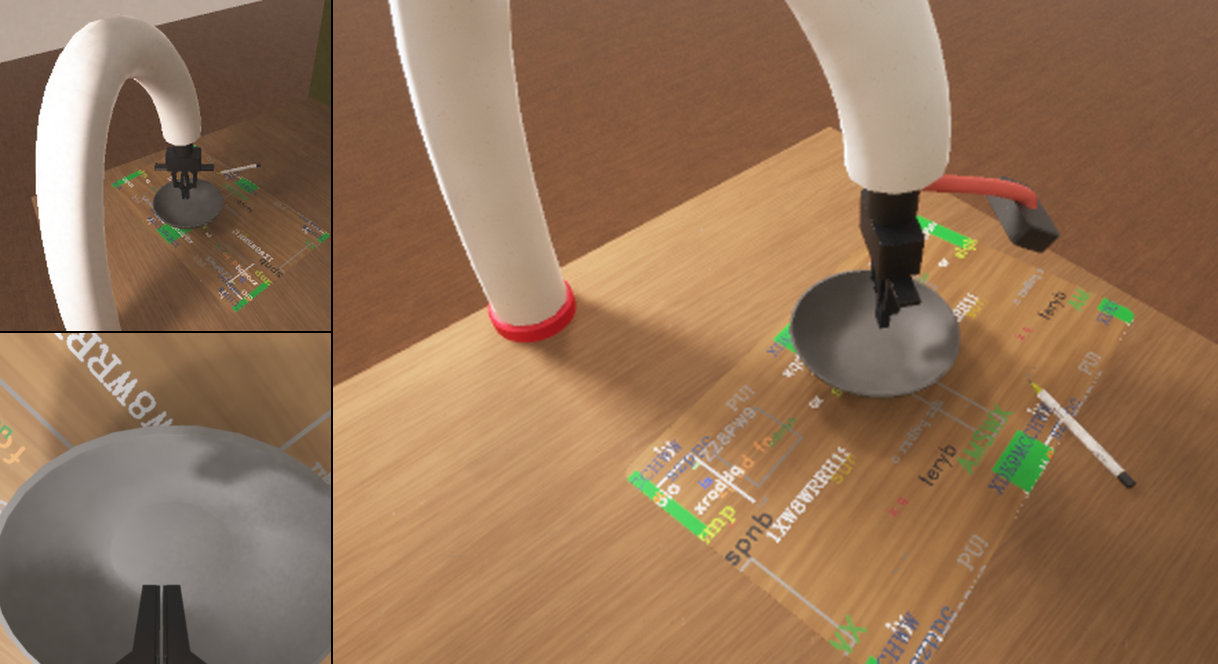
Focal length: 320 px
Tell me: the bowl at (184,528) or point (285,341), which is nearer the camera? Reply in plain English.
Of the two, the bowl at (184,528) and point (285,341), the one nearest the camera is point (285,341).
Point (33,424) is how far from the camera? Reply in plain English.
Along the camera's viewing axis, point (33,424) is 154mm out.
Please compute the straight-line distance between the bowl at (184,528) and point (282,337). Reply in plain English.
The estimated distance from point (282,337) to the bowl at (184,528) is 99mm.
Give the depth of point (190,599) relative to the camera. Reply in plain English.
The distance between the lens and point (190,599) is 199mm.
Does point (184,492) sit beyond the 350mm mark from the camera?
No
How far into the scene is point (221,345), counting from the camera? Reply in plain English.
Along the camera's viewing axis, point (221,345) is 138mm out.
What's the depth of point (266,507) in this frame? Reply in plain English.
The depth of point (266,507) is 160mm.
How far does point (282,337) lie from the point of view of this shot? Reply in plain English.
In this image, the depth of point (282,337) is roughly 137mm.
